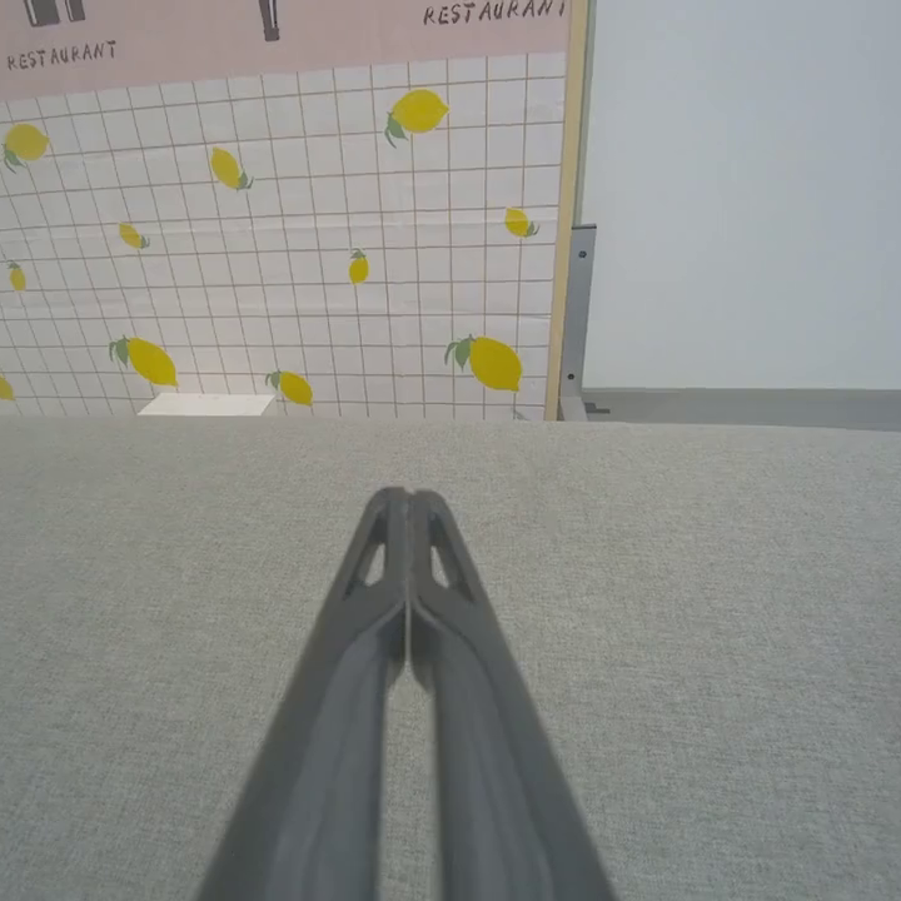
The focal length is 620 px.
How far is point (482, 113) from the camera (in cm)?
80.6
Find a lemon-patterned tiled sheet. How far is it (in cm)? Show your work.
Pixel: (260, 233)
Edge pixels: (173, 83), (173, 389)
Size in pixels = 389 - 83 = 306 px
Actual size ≈ 48.1 cm
Depth = focal length × actual size / size in pixels = 620 × 48.1 / 306 = 97.5 cm
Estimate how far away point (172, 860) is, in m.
0.21
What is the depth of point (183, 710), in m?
0.26
